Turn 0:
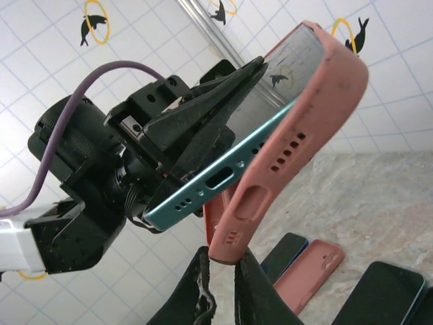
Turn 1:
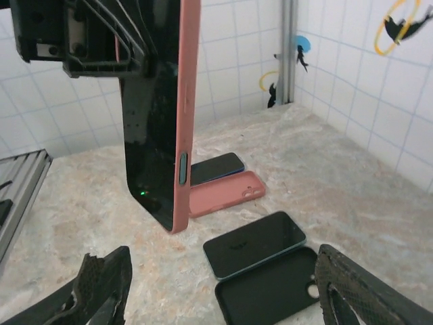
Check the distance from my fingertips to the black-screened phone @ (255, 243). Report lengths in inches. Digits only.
12.3
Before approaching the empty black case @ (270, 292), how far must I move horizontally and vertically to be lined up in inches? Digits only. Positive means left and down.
(-2.4, 8.7)
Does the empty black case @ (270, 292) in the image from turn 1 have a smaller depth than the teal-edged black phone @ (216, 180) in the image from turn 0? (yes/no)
no
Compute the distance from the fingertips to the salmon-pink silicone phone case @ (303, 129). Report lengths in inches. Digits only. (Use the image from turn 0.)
2.2
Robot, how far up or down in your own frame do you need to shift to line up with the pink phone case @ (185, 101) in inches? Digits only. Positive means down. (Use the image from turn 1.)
-1.6
